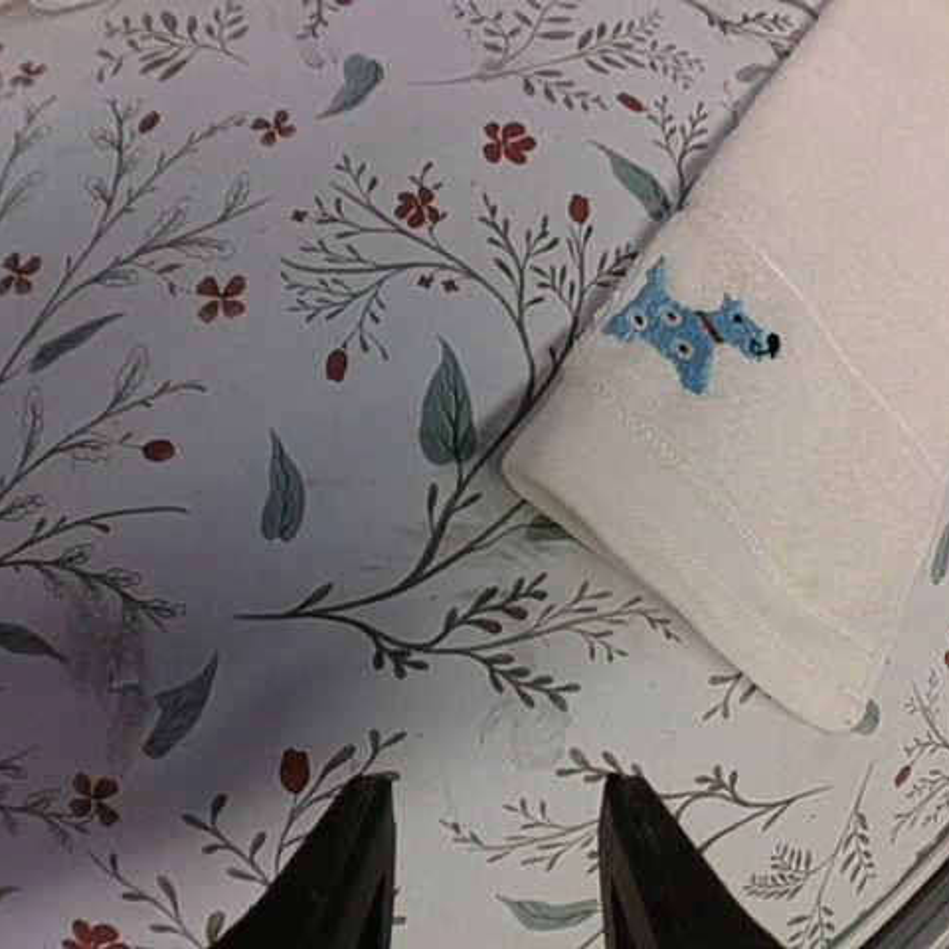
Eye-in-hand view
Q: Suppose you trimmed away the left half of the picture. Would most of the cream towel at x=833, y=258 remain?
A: Yes.
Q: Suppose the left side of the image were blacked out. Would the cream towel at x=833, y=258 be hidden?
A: No.
